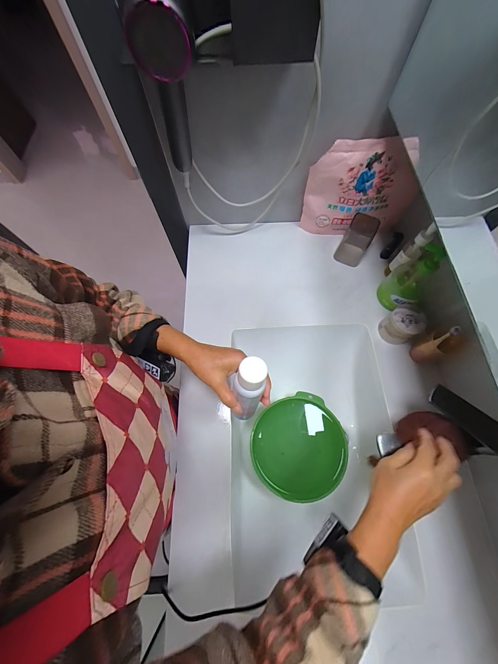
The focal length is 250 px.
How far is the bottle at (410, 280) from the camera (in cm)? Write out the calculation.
Endpoints: (379, 302), (444, 251)
True size ≈ 16.8 cm
Size in the image = √((444 - 379)² + (302 - 251)²) = 83 px
Depth = focal length · true size / size in the image = 250 · 16.8 / 83 = 50.6 cm
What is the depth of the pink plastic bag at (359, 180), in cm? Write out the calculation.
Endpoints: (305, 186), (418, 185)
True size ≈ 24.6 cm
Size in the image = √((418 - 305)² + (186 - 185)²) = 113 px
Depth = focal length · true size / size in the image = 250 · 24.6 / 113 = 54.4 cm
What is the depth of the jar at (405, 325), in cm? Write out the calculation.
Endpoints: (378, 325), (426, 325)
True size ≈ 10.0 cm
Size in the image = 426 - 378 = 48 px
Depth = focal length · true size / size in the image = 250 · 10.0 / 48 = 52.1 cm
